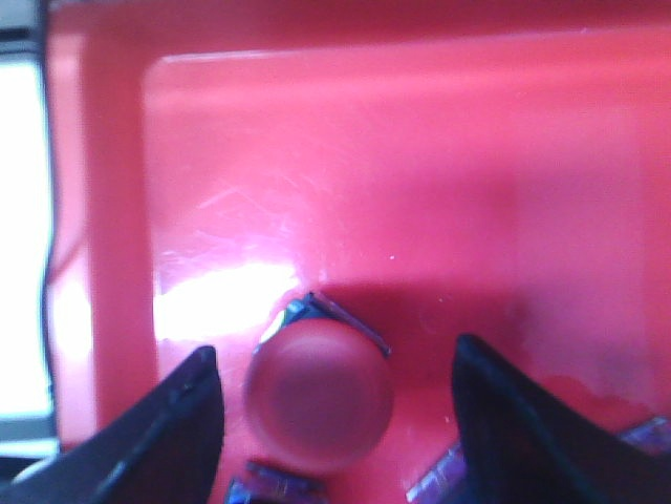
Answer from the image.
the point at (218, 440) observed depth - 4.4 in.
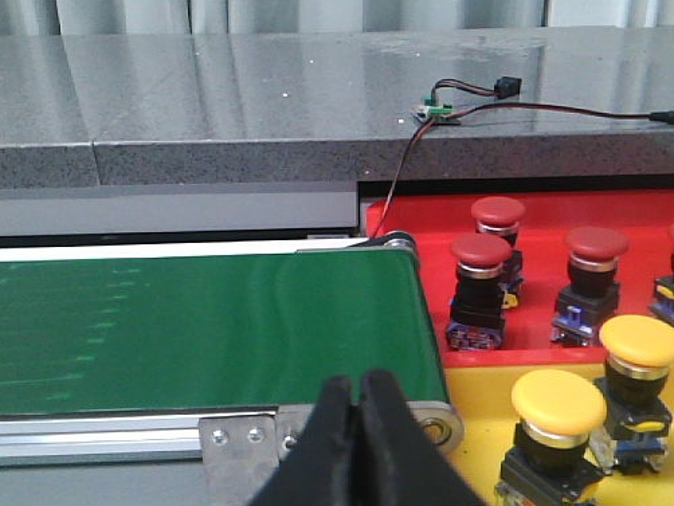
the point at (419, 455) observed depth - 3.3 in.
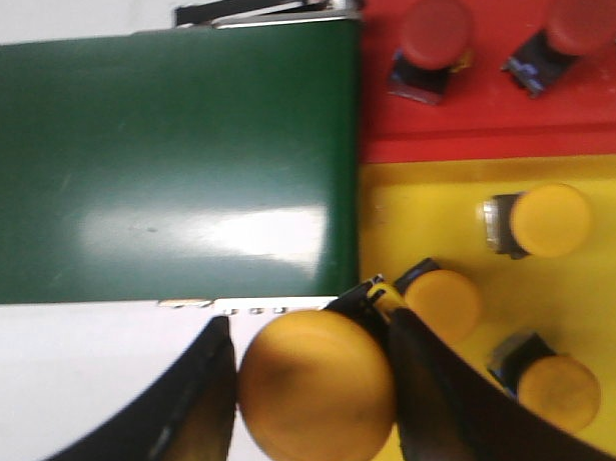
the point at (416, 20) observed depth - 9.9 in.
